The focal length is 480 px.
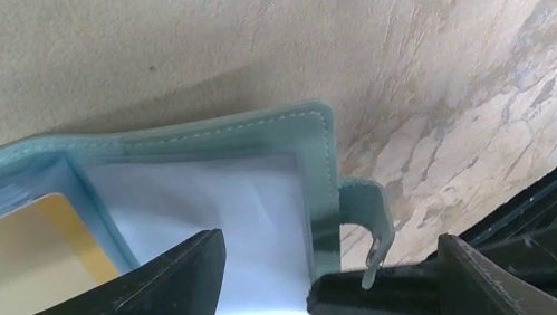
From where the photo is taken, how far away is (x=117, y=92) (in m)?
0.146

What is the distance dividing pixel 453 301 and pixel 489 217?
25.7 centimetres

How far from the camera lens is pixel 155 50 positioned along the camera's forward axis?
0.144 meters

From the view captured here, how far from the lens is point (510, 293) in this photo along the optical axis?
8.8 centimetres

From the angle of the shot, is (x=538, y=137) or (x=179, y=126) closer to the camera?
(x=179, y=126)

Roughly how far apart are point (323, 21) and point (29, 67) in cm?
8.8

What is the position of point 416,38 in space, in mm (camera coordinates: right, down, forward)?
(58, -49, 193)

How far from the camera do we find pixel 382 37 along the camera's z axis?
183mm

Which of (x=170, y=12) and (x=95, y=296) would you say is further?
(x=170, y=12)

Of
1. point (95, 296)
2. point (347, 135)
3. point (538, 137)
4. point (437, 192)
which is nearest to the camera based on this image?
point (95, 296)

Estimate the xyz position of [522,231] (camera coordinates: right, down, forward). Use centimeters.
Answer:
(19.4, 5.9, 35.5)

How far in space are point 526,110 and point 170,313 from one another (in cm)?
25.3

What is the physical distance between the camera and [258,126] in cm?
13.3

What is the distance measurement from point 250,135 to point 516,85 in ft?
0.620

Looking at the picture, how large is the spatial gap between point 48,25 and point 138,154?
0.126 feet

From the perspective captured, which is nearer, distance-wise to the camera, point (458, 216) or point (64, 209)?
point (64, 209)

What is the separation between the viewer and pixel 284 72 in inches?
6.70

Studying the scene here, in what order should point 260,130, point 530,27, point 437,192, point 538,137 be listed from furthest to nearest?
1. point 538,137
2. point 437,192
3. point 530,27
4. point 260,130

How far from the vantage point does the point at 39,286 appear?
0.513ft

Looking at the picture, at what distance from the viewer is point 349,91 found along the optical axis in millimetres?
191

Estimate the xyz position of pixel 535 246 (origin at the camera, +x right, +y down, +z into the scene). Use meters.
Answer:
(0.081, 0.028, 0.141)

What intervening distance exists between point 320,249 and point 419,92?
97 millimetres

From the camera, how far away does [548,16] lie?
0.766 ft
